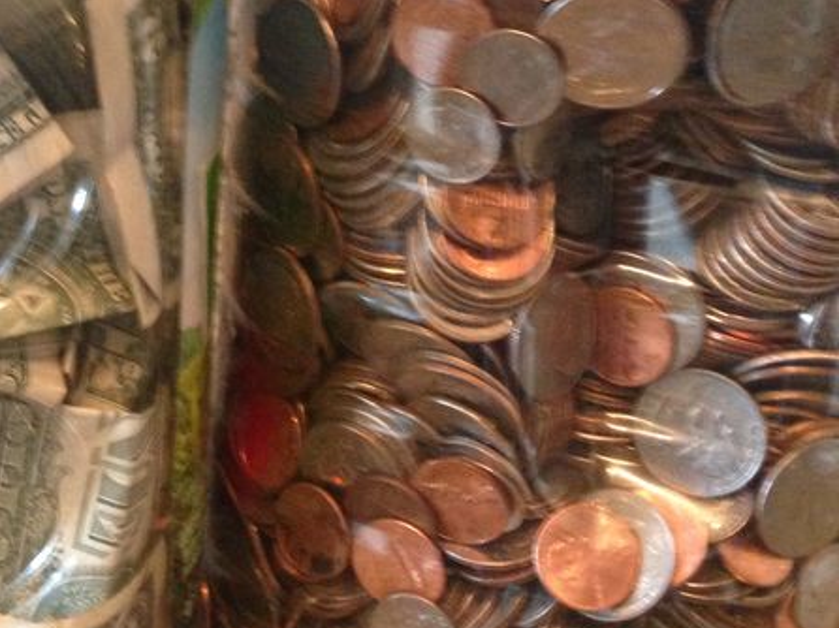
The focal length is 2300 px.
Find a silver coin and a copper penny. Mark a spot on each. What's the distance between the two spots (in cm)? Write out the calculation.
Silver coin: pixel (616, 46), depth ≈ 35.7 cm
Copper penny: pixel (495, 213), depth ≈ 36.9 cm
Offset in the image plane ≈ 3.1 cm
Depth offset = 36.9 − 35.7 = 1.2 cm
Distance = √(offset in the image plane² + depth offset²) = √(3.1² + 1.2²) = 3.3 cm
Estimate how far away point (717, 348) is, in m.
0.370
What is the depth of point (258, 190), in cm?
40.6
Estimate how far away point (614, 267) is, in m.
0.371
